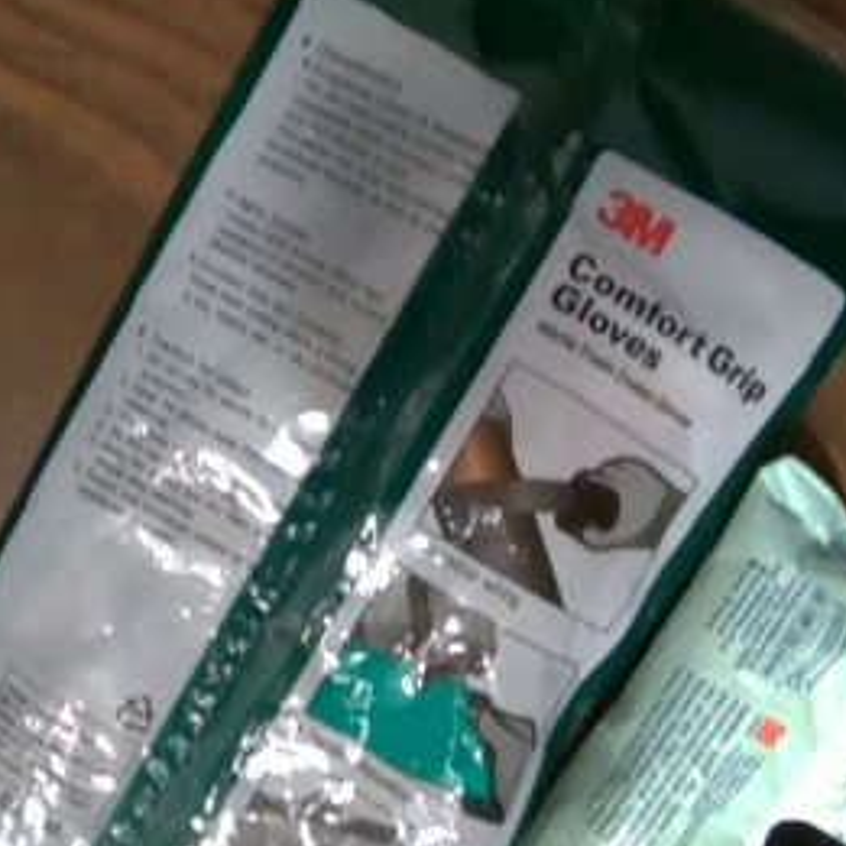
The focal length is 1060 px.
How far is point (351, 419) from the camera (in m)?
0.217
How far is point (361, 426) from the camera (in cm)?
21.6
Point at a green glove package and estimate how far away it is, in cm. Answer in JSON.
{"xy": [539, 225], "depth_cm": 21.1}
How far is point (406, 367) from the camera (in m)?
0.214
